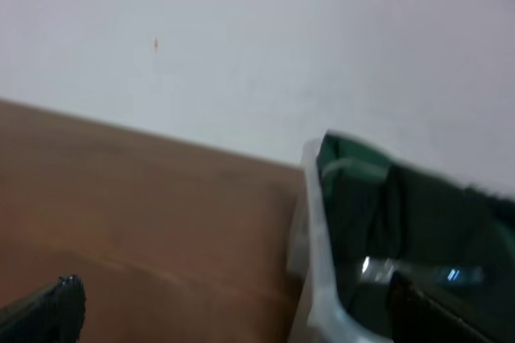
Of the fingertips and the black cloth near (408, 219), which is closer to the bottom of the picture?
the fingertips
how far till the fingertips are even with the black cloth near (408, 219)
11.6 cm
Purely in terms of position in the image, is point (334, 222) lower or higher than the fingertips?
higher
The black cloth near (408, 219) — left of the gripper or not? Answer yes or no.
no
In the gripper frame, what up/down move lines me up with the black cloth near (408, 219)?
5.3 cm down
